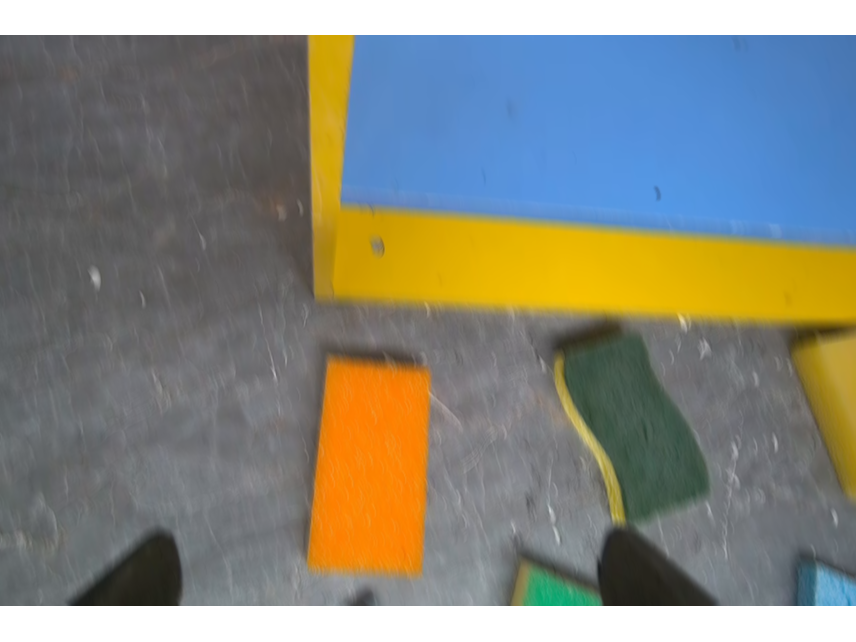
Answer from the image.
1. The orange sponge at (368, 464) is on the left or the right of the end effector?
left
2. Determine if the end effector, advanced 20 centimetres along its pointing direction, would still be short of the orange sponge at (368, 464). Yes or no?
No
